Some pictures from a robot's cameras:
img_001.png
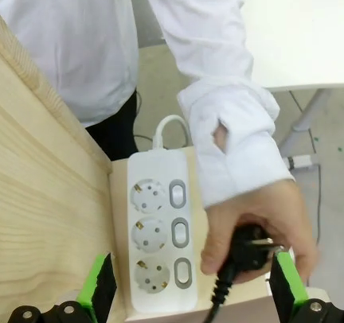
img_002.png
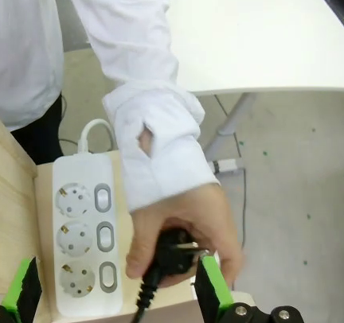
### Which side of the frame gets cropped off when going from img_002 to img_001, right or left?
right

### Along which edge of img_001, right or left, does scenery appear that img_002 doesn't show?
left

